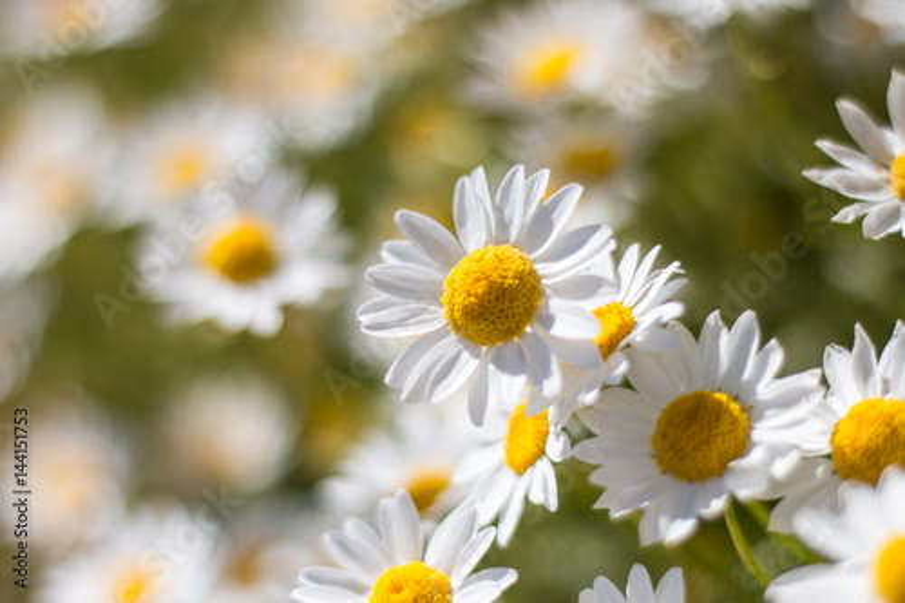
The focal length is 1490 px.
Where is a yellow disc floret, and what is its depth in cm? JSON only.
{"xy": [493, 296], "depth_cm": 22.4}
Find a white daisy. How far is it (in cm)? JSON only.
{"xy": [489, 294], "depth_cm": 22.4}
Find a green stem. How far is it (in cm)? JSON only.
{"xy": [743, 545], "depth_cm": 21.4}
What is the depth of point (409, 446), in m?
0.313
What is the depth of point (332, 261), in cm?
32.8
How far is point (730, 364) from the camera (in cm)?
21.5
